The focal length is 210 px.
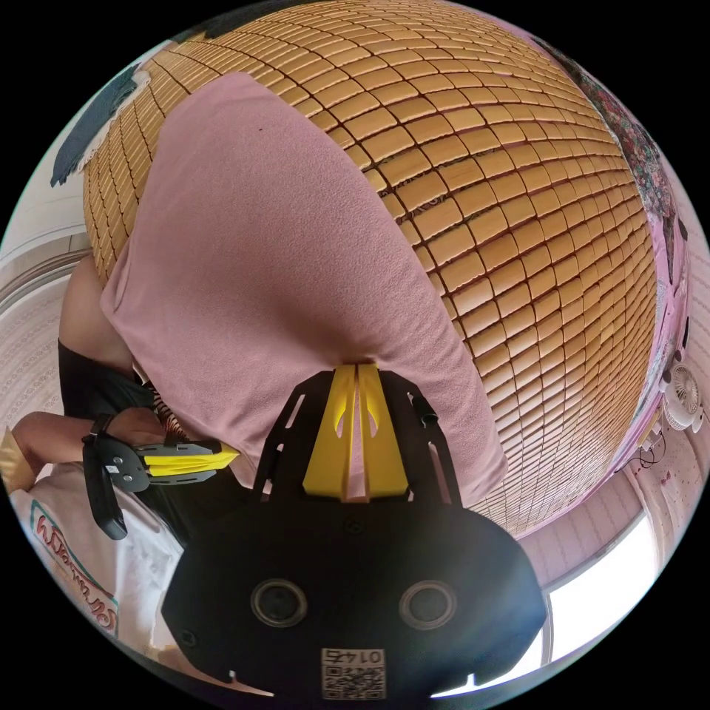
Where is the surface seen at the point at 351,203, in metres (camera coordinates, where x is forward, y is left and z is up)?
(0.100, 0.002, 0.091)

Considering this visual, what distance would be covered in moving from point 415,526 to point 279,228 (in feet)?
0.497

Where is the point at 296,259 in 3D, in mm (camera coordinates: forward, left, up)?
(116, 36, 62)

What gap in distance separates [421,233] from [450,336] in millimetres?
88

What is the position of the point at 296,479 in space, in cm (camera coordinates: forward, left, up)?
(6.0, 1.9, -3.9)

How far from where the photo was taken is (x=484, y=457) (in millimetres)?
186

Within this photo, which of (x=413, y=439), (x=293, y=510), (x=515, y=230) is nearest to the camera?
(x=293, y=510)

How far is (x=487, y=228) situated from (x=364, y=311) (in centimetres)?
14.1

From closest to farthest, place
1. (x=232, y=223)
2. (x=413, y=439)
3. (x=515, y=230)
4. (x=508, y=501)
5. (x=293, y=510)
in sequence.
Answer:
1. (x=293, y=510)
2. (x=413, y=439)
3. (x=232, y=223)
4. (x=515, y=230)
5. (x=508, y=501)

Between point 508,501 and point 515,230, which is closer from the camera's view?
point 515,230

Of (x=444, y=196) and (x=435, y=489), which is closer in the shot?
(x=435, y=489)

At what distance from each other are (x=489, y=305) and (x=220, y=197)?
0.784 ft

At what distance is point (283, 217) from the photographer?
102 millimetres

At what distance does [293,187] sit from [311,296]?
0.070 m

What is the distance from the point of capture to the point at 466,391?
162mm

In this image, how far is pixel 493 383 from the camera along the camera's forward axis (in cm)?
20.9

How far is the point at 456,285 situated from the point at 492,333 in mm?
66

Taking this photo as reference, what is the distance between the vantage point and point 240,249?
0.368 feet

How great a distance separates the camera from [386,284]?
12.4cm

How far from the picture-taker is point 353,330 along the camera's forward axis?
0.137 meters

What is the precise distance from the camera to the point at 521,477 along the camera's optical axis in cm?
28.3

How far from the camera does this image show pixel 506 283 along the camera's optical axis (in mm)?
161

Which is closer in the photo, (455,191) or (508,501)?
(455,191)
